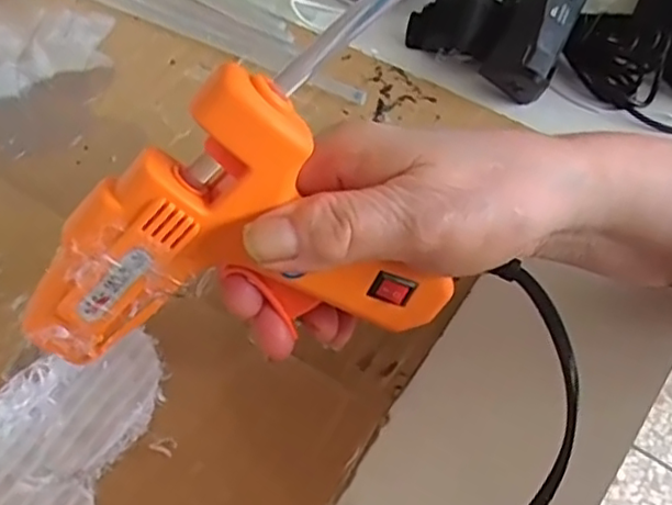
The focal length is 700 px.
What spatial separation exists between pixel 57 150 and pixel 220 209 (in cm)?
18.9

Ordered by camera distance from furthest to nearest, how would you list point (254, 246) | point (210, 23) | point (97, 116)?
1. point (210, 23)
2. point (97, 116)
3. point (254, 246)

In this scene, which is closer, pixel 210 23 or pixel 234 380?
pixel 234 380

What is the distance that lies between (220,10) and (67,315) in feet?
0.89

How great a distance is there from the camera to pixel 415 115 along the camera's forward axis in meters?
0.39

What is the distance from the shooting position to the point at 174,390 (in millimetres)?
276

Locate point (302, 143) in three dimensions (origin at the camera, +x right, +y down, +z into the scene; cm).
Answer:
(-1.0, -3.2, 20.7)

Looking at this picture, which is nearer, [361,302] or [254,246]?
[254,246]

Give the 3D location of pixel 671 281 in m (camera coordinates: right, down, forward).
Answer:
(0.134, 0.012, 0.280)

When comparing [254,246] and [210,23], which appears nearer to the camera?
[254,246]

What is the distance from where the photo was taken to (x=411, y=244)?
8.33 inches

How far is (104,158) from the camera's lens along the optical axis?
1.167ft

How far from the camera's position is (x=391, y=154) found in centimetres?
21.7

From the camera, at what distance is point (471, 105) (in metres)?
0.40

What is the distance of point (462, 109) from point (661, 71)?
0.385 ft

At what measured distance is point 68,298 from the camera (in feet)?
0.71

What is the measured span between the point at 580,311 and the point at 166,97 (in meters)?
0.24

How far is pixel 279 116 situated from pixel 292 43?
0.752ft

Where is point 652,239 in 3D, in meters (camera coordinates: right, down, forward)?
(0.118, -0.005, 0.261)

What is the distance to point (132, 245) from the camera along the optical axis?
0.690 ft

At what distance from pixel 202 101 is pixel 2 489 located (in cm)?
15.9

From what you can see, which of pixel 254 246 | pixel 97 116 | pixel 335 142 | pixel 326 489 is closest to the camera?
pixel 254 246

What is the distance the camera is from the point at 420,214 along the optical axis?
0.21 meters
